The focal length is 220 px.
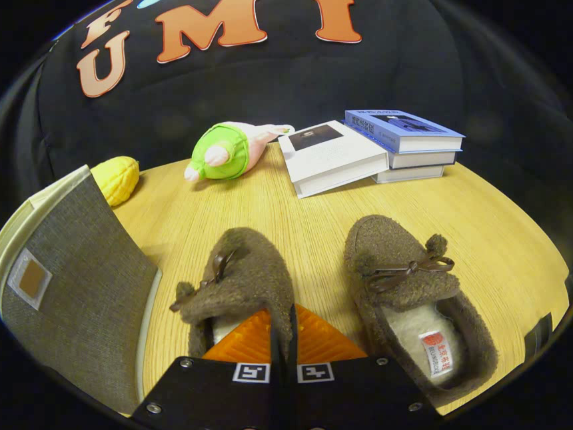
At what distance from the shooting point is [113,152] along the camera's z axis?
2.059 ft

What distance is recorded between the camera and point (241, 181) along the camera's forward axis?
0.446 meters

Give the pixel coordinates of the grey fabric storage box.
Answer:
(79, 287)

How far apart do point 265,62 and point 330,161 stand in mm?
485

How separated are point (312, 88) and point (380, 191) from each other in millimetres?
486

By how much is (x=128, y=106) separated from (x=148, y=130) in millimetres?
147

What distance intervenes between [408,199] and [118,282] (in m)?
0.405

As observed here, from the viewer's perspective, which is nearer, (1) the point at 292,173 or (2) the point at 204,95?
(1) the point at 292,173

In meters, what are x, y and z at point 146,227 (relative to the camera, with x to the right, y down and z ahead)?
(-0.258, 0.027, 0.343)

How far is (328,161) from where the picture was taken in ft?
1.155

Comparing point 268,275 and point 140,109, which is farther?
point 140,109

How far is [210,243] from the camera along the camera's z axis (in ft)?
0.962

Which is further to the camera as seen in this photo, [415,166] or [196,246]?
[415,166]

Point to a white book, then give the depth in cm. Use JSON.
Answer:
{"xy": [332, 157], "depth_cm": 35.8}

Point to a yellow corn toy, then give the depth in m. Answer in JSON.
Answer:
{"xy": [116, 178], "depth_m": 0.395}

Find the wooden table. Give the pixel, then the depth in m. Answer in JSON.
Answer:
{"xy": [312, 213], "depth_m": 0.325}

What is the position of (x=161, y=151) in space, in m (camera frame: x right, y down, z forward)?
(-0.450, -0.263, 0.666)

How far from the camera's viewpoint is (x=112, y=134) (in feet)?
1.896

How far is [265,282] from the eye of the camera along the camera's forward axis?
0.134 m

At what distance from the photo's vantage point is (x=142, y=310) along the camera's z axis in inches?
6.84

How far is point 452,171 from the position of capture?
0.373m
